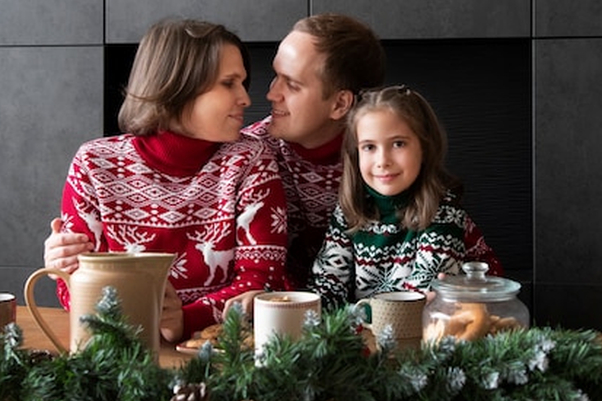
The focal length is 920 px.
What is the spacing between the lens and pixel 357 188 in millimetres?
1857

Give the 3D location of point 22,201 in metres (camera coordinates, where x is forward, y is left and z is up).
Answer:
(3.13, 0.95, 0.00)

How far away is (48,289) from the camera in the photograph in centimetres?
313

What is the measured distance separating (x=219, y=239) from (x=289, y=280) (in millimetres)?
228

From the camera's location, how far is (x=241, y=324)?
3.31 feet

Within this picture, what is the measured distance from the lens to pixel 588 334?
3.30 ft

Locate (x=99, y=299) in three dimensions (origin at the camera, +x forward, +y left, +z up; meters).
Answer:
(1.11, 0.24, -0.12)

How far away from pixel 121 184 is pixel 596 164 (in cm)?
166

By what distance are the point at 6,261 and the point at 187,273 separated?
5.13ft

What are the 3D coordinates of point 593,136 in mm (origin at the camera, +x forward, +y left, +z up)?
(2864, -911, 200)

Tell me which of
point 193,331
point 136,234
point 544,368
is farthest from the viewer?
point 136,234

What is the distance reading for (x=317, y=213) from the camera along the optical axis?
80.6 inches

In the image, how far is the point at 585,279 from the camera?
2.91 meters

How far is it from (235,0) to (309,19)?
99cm

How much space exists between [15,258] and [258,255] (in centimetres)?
165

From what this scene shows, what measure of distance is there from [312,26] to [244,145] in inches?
13.2

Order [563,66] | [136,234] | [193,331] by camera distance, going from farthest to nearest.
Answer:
[563,66], [136,234], [193,331]

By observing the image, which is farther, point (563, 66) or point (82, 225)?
point (563, 66)

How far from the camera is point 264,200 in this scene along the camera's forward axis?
1.81 metres

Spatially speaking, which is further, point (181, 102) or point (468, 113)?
point (468, 113)

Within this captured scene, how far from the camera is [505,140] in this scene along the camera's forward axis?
3224 mm

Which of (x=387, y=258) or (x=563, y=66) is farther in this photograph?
(x=563, y=66)

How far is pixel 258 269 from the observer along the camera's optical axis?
1747mm
